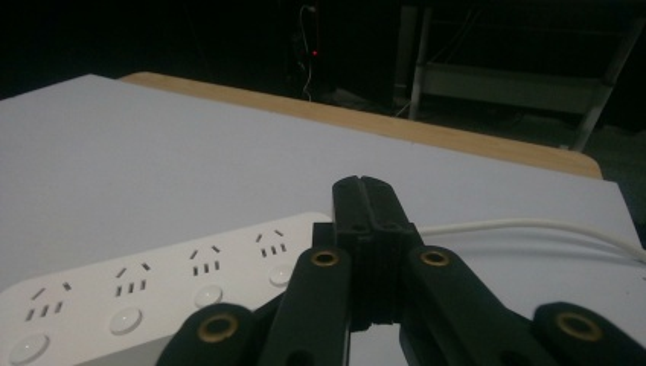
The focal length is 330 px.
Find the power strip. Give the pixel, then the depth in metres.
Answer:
[154,295], 0.190 metres

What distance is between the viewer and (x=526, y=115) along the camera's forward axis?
1.69m

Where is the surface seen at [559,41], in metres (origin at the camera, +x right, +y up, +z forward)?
(1.227, 0.727, 1.698)

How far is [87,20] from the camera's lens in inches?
48.12

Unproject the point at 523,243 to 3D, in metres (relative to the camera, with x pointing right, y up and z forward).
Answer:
(0.160, -0.048, 0.262)

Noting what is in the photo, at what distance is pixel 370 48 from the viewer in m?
1.96

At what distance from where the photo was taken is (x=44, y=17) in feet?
3.65

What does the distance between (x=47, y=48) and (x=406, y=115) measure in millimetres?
1646

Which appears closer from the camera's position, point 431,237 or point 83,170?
point 431,237

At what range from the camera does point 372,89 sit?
208.0cm

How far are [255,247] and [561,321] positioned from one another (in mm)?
187

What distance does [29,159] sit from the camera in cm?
37.1

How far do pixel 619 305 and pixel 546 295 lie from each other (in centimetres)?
4.4

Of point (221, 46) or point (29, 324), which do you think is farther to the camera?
point (221, 46)

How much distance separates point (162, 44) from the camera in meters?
1.46

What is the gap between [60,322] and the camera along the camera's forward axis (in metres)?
0.18

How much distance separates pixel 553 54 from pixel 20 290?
2.21m

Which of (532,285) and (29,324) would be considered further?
(532,285)

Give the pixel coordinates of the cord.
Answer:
(534, 223)
